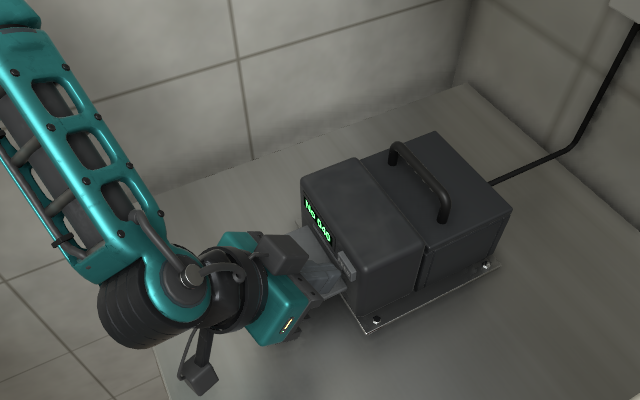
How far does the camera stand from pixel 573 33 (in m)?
0.65

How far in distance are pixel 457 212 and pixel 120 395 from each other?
927mm

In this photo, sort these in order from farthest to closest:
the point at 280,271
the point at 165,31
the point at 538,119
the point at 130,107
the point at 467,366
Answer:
the point at 538,119
the point at 130,107
the point at 165,31
the point at 467,366
the point at 280,271

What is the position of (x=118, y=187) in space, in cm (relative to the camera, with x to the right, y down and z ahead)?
(-13.9, -0.9, 34.9)

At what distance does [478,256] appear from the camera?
0.62m

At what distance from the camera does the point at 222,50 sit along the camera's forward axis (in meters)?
0.64

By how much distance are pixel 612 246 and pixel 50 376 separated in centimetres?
97.8

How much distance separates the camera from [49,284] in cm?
78.5

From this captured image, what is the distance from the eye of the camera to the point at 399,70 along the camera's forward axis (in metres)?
0.83

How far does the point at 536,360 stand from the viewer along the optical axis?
555 mm

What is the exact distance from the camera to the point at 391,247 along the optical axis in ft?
1.71

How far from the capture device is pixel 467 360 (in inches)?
21.87

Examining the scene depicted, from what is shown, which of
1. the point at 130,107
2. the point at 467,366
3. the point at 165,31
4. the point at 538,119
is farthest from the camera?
the point at 538,119

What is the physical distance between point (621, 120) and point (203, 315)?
57.3cm

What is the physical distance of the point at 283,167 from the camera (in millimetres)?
745

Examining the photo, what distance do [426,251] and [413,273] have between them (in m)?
0.03

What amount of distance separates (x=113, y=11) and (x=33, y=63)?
0.25 m

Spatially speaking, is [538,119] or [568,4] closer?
[568,4]

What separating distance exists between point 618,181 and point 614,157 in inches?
1.34

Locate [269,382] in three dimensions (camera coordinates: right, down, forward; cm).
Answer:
(-5.4, 19.6, 54.1)

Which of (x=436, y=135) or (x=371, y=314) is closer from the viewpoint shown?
(x=371, y=314)

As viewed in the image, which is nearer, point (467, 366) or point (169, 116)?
point (467, 366)

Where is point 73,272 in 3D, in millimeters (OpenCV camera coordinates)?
(-387, 114, 792)
